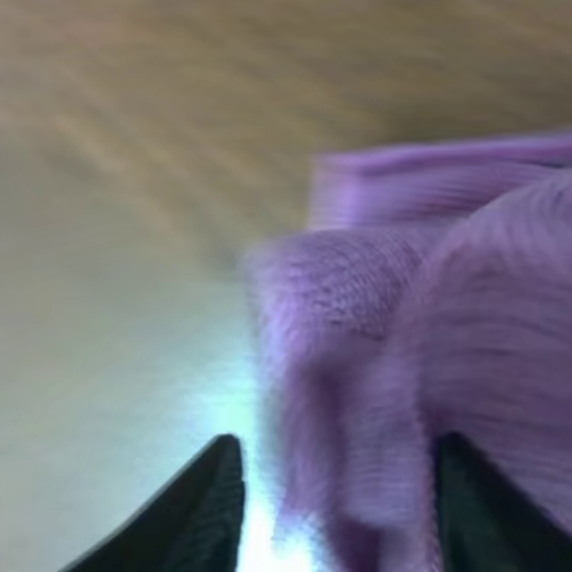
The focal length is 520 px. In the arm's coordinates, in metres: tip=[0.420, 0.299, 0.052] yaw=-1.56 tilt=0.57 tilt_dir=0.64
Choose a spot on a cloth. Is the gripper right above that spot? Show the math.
Cloth: pixel (556, 294)
Spot straight below the gripper: (400, 412)
Offset right in the picture ≈ 0.040 m
Offset up in the picture ≈ 0.034 m
Picture right, in the arm's axes = (cos(yaw), sin(yaw)) = (cos(-1.56), sin(-1.56)) = (0.011, -1.000)
Picture up, in the arm's axes = (-sin(yaw), cos(yaw)) = (1.000, 0.011)
Move = offset right · picture right + offset up · picture up = 0.040 · (0.011, -1.000) + 0.034 · (1.000, 0.011) = (0.034, -0.040) m
New position = tip + move = (0.420, 0.299) + (0.034, -0.040) = (0.454, 0.259) m
Distance to move = √(0.034² + (-0.040)²) = 0.052 m
Lined up (within 0.02 m)? 0.052 ≥ 0.02, so no
